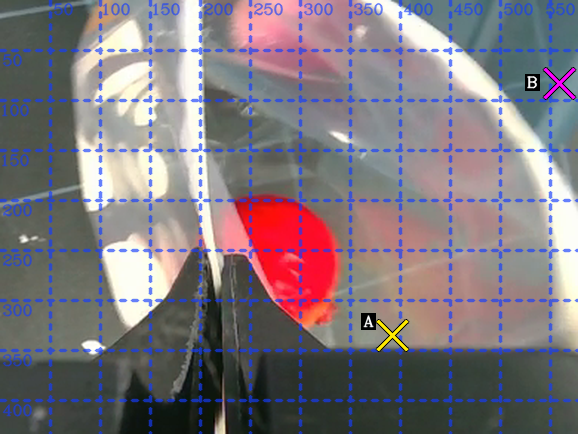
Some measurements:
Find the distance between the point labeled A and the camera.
16.1 in
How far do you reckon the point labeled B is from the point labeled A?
7.5 in
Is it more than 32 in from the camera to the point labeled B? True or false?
False
